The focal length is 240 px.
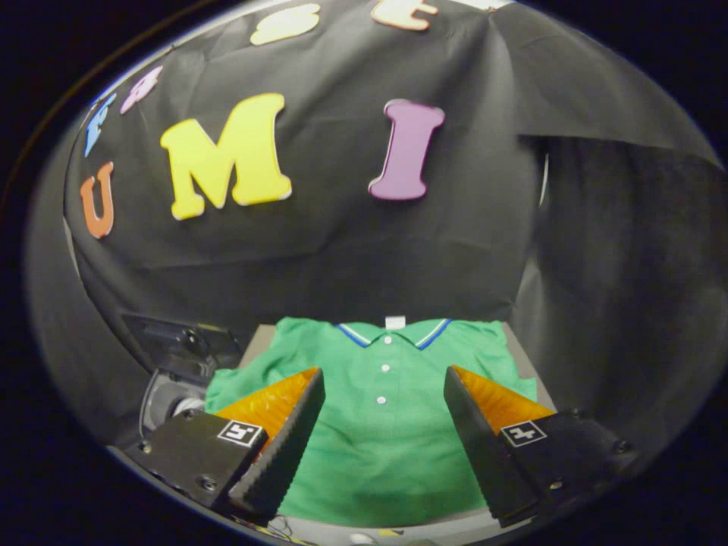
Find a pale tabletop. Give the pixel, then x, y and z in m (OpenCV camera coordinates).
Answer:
[520,356], at (0.179, 0.113, 0.225)

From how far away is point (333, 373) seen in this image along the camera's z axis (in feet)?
0.756

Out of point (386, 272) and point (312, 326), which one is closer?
point (312, 326)

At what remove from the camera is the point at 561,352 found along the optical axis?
17.24 inches

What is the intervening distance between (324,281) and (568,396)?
79.1cm

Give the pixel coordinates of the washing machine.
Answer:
(179,371)

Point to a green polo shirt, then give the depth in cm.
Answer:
[382,439], 15.4 cm

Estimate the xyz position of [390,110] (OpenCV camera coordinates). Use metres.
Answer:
(0.047, -0.418, 0.425)

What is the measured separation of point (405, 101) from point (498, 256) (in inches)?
19.86

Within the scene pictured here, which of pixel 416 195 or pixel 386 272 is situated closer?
pixel 416 195

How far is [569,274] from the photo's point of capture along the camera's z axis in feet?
1.355

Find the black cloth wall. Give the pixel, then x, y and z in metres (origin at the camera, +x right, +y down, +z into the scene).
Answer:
(368, 258), at (0.011, -0.045, 0.646)

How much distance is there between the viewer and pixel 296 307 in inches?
29.07

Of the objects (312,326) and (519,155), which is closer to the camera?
(312,326)

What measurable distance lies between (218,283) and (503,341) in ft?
2.465

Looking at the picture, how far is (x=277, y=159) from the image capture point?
0.475 m

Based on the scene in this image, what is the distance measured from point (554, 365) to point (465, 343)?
477 mm

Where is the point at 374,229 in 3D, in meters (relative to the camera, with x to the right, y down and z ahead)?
(0.024, -0.124, 0.600)

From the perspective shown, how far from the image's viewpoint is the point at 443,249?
59.8cm

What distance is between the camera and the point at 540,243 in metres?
0.503

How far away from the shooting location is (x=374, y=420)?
0.170 m
